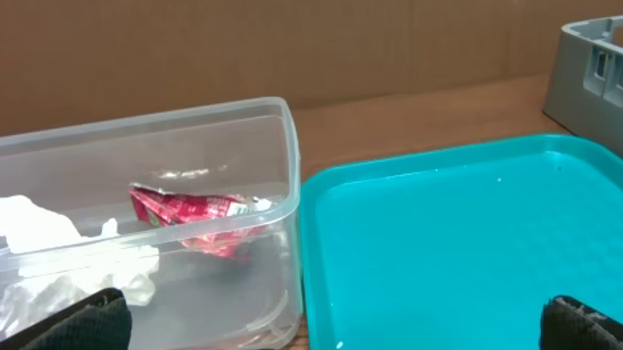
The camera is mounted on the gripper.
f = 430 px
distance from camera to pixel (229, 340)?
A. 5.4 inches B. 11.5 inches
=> B. 11.5 inches
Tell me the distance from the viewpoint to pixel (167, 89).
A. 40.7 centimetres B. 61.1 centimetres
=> B. 61.1 centimetres
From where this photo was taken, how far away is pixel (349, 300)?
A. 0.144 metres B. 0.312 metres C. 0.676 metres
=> B. 0.312 metres
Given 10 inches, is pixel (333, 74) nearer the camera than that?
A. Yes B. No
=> B. No
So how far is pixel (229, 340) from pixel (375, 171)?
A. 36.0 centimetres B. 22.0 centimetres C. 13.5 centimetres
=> B. 22.0 centimetres
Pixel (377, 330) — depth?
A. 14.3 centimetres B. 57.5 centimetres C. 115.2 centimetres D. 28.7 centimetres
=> D. 28.7 centimetres
